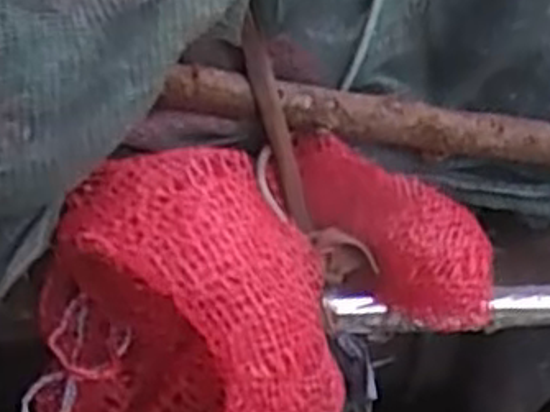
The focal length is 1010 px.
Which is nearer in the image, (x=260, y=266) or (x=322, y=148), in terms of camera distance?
(x=260, y=266)

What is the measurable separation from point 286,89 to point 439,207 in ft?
0.314

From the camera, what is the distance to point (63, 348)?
51.0cm

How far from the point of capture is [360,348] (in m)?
0.539

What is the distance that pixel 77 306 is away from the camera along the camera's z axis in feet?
1.690

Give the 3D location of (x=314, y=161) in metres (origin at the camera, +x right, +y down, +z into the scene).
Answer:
(0.020, -0.022, 0.514)

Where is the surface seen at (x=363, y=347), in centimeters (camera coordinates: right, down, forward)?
(4.7, 7.6, 53.9)

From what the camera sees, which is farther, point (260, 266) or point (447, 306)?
point (447, 306)

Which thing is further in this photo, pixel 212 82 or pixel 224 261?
pixel 212 82

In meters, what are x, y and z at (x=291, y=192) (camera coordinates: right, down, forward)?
(0.009, -0.007, 0.514)

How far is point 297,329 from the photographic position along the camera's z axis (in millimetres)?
456

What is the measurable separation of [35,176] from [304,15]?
15.4 cm

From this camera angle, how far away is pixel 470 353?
25.85 inches

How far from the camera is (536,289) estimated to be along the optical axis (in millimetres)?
537

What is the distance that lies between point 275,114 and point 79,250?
4.61 inches

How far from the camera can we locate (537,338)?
0.629 m

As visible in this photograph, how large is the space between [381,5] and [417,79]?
1.95 inches

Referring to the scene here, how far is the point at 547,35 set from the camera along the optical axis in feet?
1.612

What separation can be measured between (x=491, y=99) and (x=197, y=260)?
0.182m

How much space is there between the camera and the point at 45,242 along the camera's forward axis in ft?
1.554

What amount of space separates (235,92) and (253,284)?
110 millimetres
